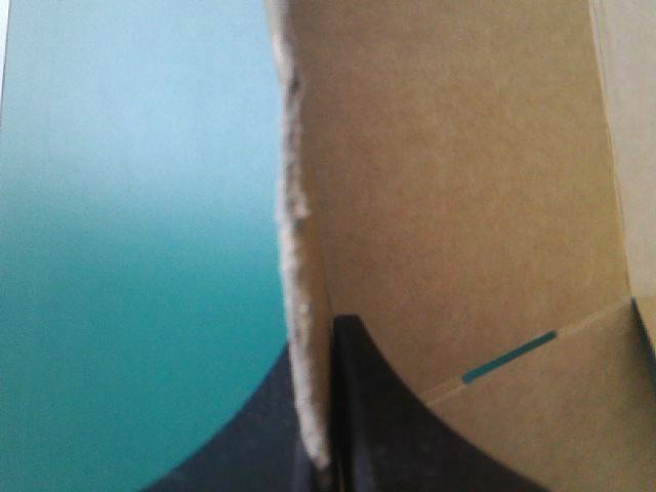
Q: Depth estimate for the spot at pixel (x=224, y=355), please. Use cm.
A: 35.4
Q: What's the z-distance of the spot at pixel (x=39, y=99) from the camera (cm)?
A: 41.5
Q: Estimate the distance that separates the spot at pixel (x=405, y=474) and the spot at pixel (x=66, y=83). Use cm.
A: 42.5
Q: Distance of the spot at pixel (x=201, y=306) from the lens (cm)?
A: 36.0
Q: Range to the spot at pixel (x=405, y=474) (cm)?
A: 6.0
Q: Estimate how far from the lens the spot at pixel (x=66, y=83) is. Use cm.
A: 40.2
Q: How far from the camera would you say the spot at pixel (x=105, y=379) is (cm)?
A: 39.7
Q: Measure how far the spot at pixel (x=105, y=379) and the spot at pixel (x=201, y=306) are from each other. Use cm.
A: 11.0
